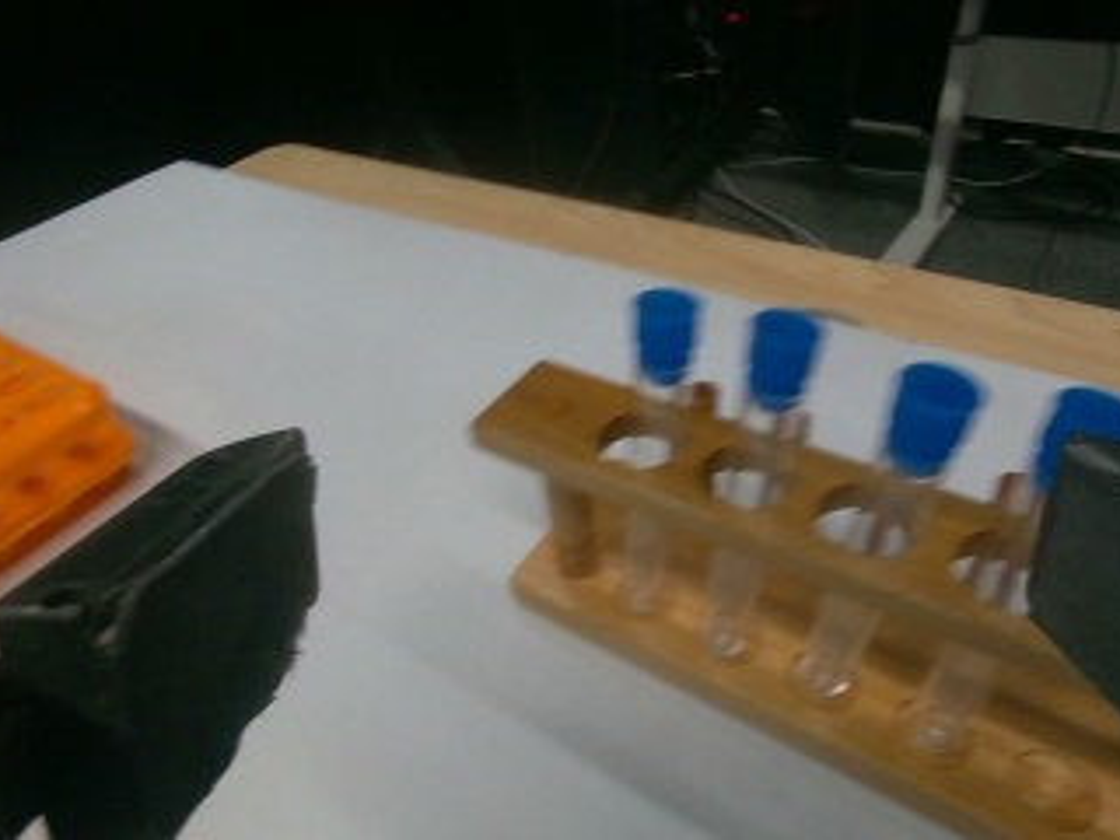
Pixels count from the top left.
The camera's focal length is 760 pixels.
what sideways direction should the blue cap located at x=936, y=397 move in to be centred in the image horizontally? Left
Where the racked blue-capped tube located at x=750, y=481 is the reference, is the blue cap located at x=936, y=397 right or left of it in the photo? Right
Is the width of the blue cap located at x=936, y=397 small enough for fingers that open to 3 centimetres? Yes
